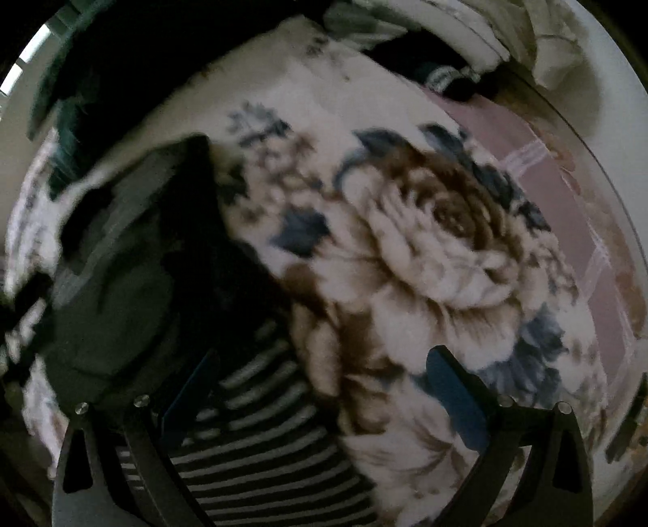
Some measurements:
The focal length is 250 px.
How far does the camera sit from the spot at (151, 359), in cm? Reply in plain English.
The camera sees the spot at (151, 359) at a depth of 20.6cm.
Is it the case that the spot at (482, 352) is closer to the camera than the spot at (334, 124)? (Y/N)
Y
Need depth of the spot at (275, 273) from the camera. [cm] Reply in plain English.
The spot at (275, 273) lies at roughly 20.6cm from the camera.
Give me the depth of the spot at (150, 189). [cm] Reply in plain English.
The image puts the spot at (150, 189) at a depth of 24.0cm.
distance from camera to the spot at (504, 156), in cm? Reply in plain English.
Looking through the camera, the spot at (504, 156) is about 18.6cm away.
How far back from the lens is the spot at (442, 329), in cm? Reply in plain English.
The camera sees the spot at (442, 329) at a depth of 17.8cm.
